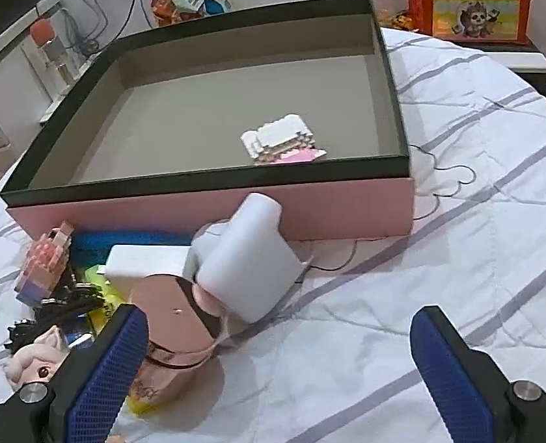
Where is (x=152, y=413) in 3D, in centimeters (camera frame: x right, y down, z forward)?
(-6.3, 10.1, 18.7)

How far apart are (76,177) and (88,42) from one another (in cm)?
119.1

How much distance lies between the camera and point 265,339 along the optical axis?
20.4cm

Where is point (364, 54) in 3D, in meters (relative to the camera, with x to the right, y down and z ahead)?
(0.088, -0.161, 0.357)

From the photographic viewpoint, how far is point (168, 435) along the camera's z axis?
178 mm

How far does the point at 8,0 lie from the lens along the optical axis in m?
0.910

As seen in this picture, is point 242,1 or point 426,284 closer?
point 426,284

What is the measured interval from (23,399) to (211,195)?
162mm

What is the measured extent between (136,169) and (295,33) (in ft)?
0.662

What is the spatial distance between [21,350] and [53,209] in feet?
0.337

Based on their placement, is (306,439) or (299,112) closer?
(306,439)

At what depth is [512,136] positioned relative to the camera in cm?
25.4

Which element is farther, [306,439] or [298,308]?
[298,308]

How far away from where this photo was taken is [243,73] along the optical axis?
1.243ft

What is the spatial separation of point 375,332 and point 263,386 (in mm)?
62

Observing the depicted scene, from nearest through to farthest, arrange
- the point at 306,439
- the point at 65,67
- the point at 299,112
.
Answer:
1. the point at 306,439
2. the point at 299,112
3. the point at 65,67

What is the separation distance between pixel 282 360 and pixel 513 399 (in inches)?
5.46

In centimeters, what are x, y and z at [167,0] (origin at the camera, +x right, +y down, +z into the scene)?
(-32.6, -67.5, 106.7)

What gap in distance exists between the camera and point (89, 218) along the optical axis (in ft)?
0.818

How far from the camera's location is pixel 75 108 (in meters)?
0.336

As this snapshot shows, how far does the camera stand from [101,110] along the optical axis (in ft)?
1.229

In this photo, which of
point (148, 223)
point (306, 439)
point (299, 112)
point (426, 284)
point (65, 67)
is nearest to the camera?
point (306, 439)

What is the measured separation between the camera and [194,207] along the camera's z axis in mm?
228
